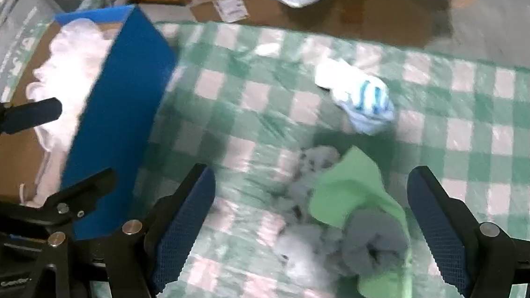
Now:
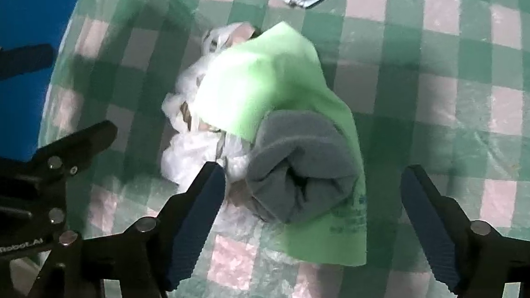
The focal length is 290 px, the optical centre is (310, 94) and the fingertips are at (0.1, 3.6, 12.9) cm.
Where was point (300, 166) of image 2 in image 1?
[377, 244]
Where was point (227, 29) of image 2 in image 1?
[319, 151]
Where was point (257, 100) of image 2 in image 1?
[347, 204]
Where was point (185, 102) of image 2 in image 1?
[296, 205]
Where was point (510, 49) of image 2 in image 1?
[503, 156]
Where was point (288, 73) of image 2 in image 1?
[363, 185]
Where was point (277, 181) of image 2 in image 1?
[362, 253]
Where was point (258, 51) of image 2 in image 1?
[345, 171]
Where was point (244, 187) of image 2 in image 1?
[334, 257]
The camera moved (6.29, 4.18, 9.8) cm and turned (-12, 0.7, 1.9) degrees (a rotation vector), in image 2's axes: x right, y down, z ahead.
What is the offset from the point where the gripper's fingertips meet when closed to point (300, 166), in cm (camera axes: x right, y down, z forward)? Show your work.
In image 1: (377, 244)
Lens distortion: too large to triangulate
Estimated depth ~ 14.5 cm
Right of the camera = (x - centre x) * depth / focal length = (300 - 310) * 14.5 / 290 = -0.5 cm
Down from the camera = (y - centre y) * depth / focal length = (166 - 94) * 14.5 / 290 = 3.6 cm
From the fingertips = (right, down, depth) - fingertips = (-0.5, 3.6, 14.5) - (0.1, 3.6, 12.9) = (-0.6, 0.0, 1.6) cm
Between the fingers? no
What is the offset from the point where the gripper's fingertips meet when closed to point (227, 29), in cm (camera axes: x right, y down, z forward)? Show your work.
In image 1: (319, 151)
Lens distortion: small
Without the rotation = (319, 151) rotated by (12, -0.7, -1.9) degrees = (316, 89)
Shift in x = 316 - 227 = 89 px
Pixels from centre = 316 - 310 = 6 px
Depth = (focal length * move right - pixels from centre * move ahead) / shift = (290 * 6.29 - 6 * 9.8) / 89 = (1824.1 - 58.8) / 89 = 1765.3 / 89 = 19.8 cm
Right of the camera ~ -5.9 cm
Down from the camera ~ -4.7 cm
From the fingertips = (right, down, depth) - fingertips = (-5.9, -4.7, 19.8) - (0.1, 3.6, 12.9) = (-6.0, -8.3, 6.9) cm
Between the fingers? no
